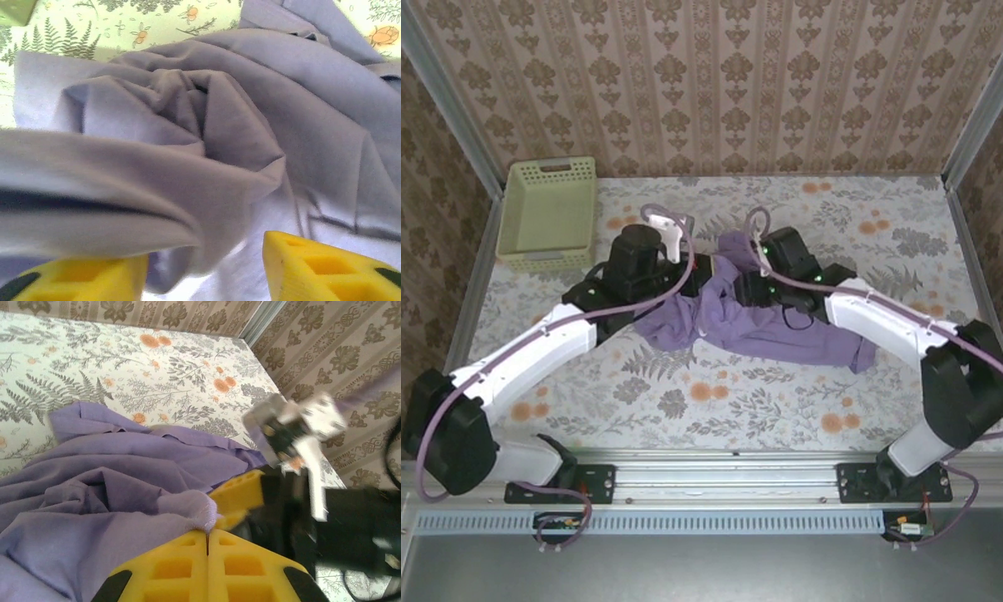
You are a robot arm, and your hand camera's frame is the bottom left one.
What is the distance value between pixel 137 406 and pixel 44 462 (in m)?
0.184

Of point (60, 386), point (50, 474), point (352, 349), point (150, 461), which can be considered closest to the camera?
point (50, 474)

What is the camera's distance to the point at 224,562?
0.069m

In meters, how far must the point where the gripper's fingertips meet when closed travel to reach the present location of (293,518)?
0.085

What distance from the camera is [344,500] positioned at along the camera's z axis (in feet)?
0.533

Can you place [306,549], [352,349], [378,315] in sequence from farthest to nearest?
1. [352,349]
2. [378,315]
3. [306,549]

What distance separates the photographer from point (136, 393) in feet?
1.386

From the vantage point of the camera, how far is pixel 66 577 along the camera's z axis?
19.1 centimetres

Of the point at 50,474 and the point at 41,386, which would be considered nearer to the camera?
the point at 50,474

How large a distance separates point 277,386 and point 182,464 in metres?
0.512

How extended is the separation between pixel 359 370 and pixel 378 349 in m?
0.054

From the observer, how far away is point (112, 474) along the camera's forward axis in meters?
0.263

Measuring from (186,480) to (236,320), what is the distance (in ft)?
1.827

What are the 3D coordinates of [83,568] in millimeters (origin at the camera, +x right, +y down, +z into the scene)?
(-94, 92, 190)

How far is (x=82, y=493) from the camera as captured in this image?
0.238 meters

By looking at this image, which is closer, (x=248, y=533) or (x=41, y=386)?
(x=248, y=533)

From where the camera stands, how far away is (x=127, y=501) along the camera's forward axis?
0.270m

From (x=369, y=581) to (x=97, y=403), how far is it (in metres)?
0.589

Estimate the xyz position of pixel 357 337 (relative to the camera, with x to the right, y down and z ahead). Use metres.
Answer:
(0.364, -0.268, 0.567)

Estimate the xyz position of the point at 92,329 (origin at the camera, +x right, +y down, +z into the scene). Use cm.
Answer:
(-20.4, -22.6, 44.7)

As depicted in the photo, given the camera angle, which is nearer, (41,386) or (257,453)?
(41,386)

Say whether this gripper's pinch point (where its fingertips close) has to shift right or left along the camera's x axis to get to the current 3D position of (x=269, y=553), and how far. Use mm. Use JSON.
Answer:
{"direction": "right", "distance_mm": 18}

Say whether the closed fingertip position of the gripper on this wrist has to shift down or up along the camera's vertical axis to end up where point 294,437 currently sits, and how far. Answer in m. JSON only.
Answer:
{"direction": "up", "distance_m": 0.043}

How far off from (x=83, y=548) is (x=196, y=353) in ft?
1.624

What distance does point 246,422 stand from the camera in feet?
0.494

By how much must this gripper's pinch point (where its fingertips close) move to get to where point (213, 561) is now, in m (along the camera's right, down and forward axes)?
(0.001, -0.004, -0.026)

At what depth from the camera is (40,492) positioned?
24.2 cm
